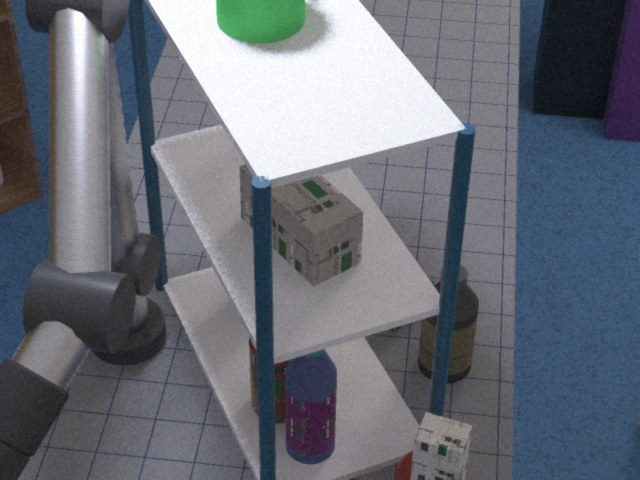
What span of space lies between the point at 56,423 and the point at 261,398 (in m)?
0.33

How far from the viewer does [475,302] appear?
149.2cm

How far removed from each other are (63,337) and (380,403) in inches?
19.30

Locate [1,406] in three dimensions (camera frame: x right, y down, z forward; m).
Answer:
(-0.270, 0.141, 1.110)

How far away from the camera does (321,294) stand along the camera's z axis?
1.33m

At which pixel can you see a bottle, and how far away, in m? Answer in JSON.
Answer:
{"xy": [310, 407], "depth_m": 1.380}

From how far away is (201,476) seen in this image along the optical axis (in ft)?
4.73

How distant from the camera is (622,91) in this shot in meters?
3.29

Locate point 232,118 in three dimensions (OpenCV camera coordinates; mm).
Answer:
(-79, -109, 1177)

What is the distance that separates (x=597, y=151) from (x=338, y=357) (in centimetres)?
196.1

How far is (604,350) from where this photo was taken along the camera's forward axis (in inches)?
111.80

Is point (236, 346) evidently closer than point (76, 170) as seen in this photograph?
No

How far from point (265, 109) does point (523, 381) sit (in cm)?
170.5

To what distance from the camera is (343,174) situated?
57.91 inches

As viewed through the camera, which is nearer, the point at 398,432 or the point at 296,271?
the point at 296,271

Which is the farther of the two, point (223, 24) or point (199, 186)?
point (199, 186)

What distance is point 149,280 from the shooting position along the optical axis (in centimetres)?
150.8

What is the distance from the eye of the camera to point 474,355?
1582 millimetres
